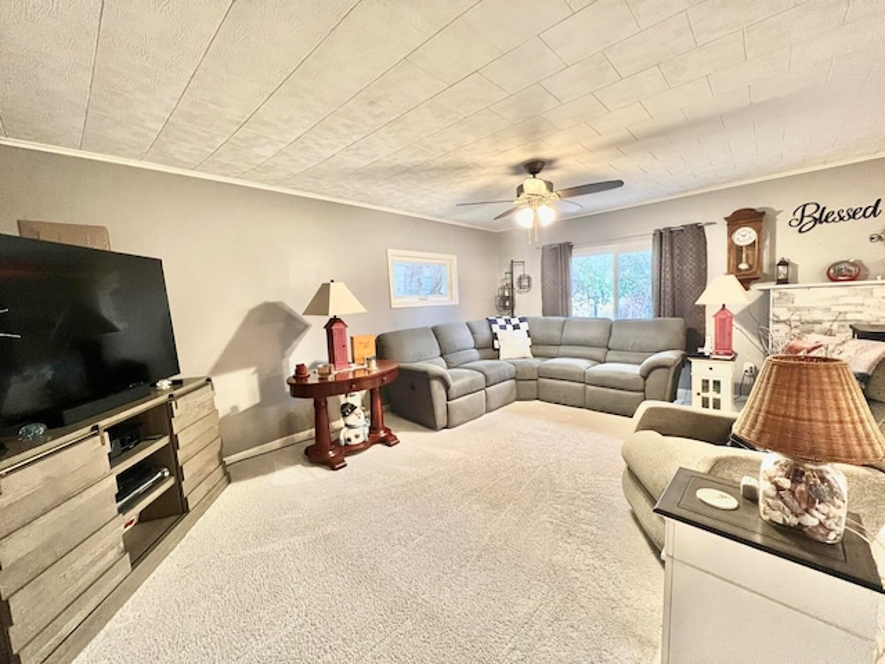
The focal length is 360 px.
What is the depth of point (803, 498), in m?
0.90
